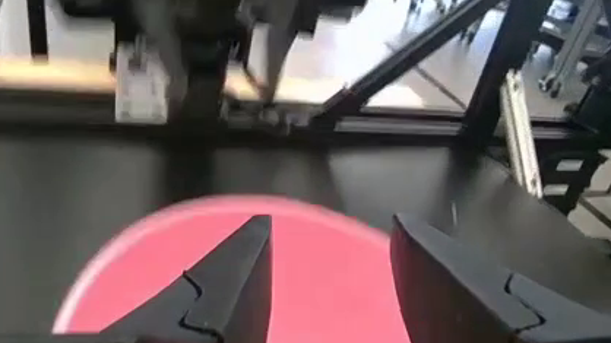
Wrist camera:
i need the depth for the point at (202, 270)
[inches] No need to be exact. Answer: 3 in
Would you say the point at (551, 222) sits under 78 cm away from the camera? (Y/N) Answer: Y
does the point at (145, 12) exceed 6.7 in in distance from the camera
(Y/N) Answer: Y
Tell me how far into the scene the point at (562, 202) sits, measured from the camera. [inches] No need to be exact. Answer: 29 in
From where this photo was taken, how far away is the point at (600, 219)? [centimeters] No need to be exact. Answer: 232 cm
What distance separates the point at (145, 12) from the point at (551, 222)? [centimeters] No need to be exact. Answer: 45 cm
